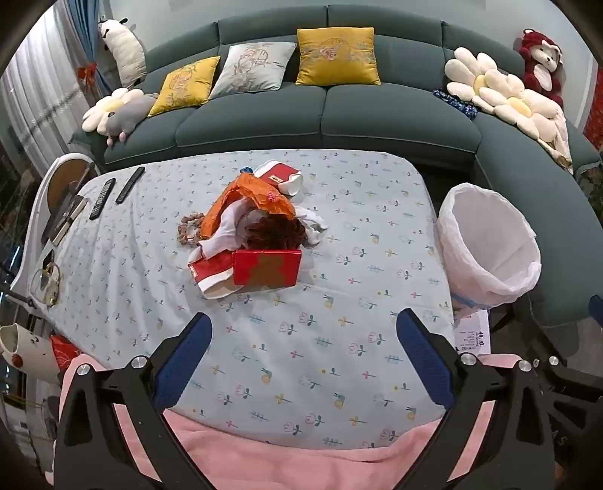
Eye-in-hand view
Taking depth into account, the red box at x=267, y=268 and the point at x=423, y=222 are 289 mm apart.
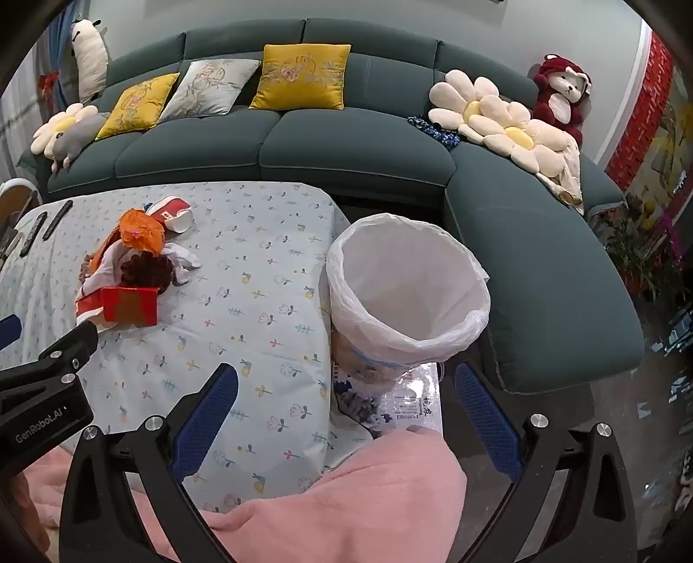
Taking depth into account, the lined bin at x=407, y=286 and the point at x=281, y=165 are 619 mm apart.
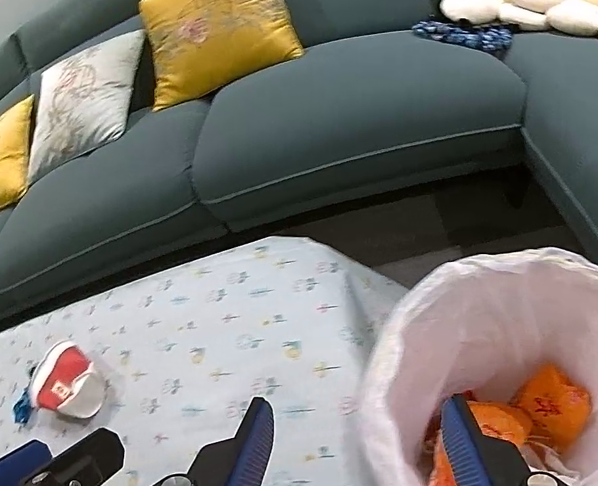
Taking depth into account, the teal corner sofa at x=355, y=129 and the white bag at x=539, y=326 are 527 mm apart.
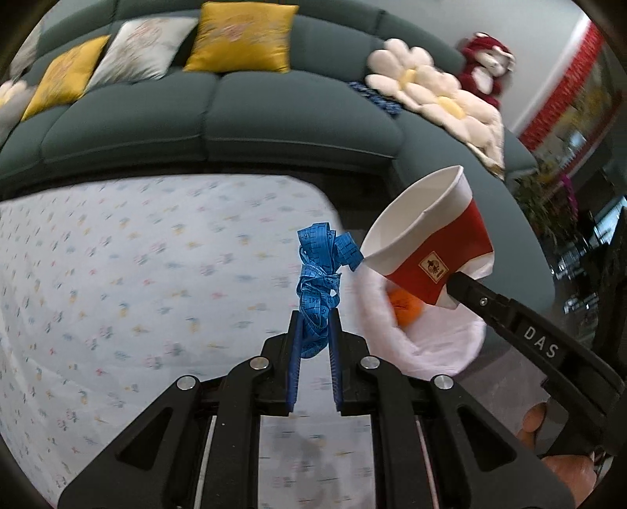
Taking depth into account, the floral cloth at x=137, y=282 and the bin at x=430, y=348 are 501 mm apart.
